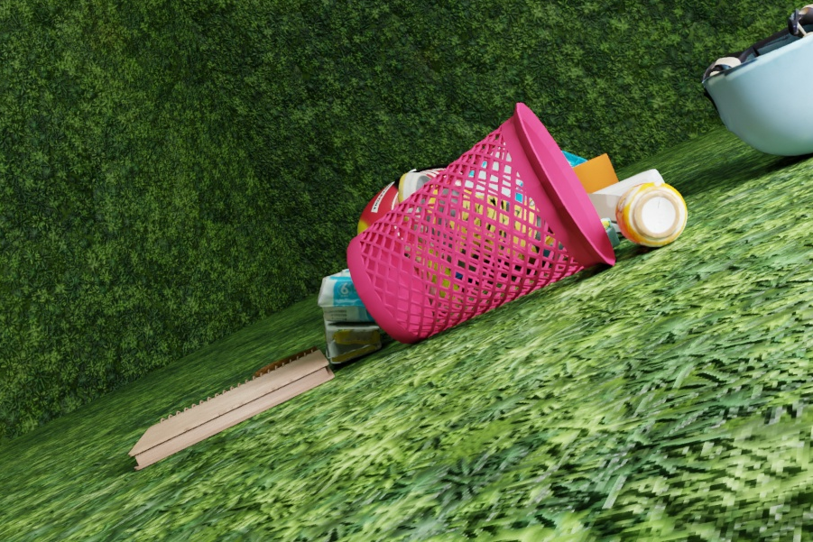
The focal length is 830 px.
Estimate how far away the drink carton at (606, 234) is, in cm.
95.2
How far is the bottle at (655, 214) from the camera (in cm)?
82.8
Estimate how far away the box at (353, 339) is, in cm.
101.8
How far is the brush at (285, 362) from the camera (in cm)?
109.6
